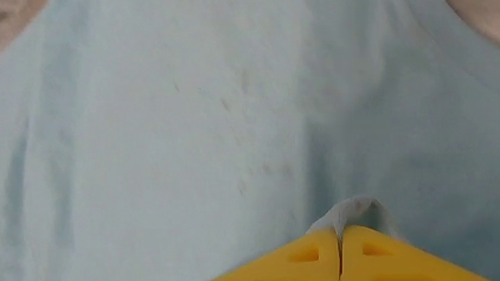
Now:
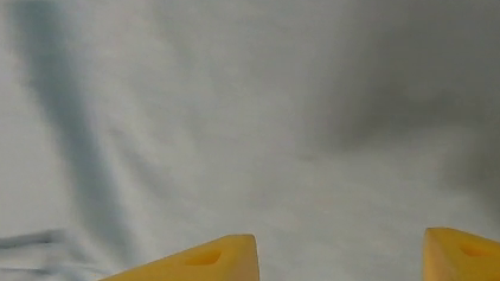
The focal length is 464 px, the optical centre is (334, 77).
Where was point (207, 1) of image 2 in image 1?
[220, 71]
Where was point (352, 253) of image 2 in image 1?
[310, 160]
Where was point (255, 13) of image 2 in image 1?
[242, 68]
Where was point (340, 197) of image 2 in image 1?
[298, 135]
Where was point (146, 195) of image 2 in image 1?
[206, 182]
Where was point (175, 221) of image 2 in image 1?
[224, 189]
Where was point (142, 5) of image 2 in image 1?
[190, 84]
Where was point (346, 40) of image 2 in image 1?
[282, 64]
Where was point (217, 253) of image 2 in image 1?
on the gripper
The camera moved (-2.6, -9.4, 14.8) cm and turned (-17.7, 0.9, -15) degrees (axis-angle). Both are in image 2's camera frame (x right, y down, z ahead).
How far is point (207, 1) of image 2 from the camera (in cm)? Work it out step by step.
In image 1: (220, 71)
Lens distortion: small
With the camera's turn undone = (220, 71) rotated by (17.7, -0.9, 15) degrees = (230, -110)
Disparity in y = -110 - 1 = -111 px
Pixels from centre = -110 - 77 = -187 px
Depth = (focal length * move down - pixels from centre * move ahead) / disparity = (464 * (-9.4) - (-187) * 14.8) / (-111) = (-4361.6 - (-2767.6)) / (-111) = -1594 / (-111) = 14.4 cm
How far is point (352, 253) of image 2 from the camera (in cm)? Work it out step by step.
In image 1: (310, 160)
Lens distortion: small
With the camera's turn undone = (310, 160) rotated by (17.7, -0.9, 15) degrees = (301, 7)
Disparity in y = 7 - 253 = -246 px
Pixels from centre = 7 - 77 = -70 px
Depth = (focal length * move down - pixels from centre * move ahead) / disparity = (464 * (-9.4) - (-70) * 14.8) / (-246) = (-4361.6 - (-1036)) / (-246) = -3325.6 / (-246) = 13.5 cm
